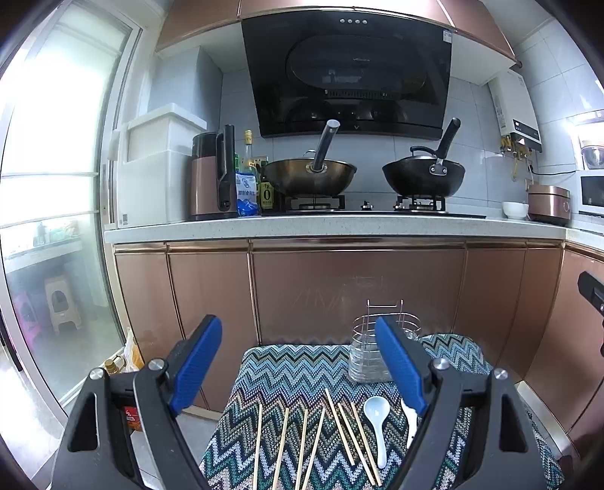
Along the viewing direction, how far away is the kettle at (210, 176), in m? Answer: 0.587
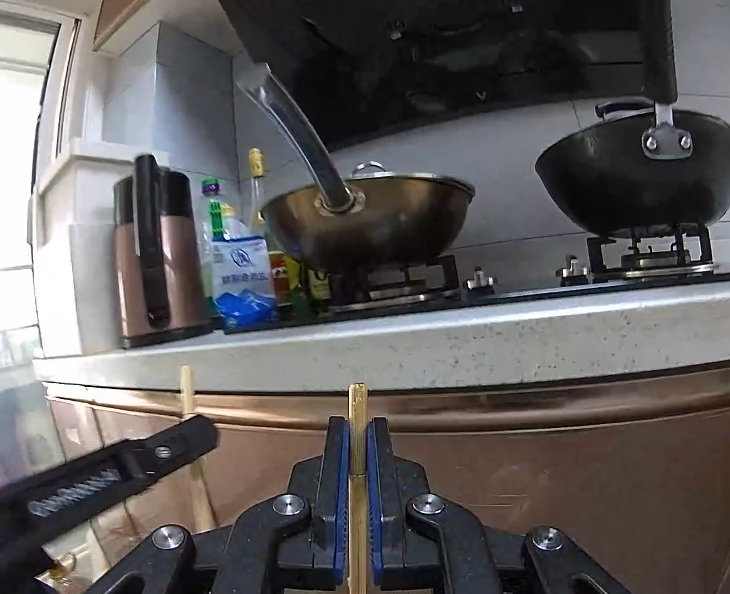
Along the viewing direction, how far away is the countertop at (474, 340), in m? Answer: 0.248
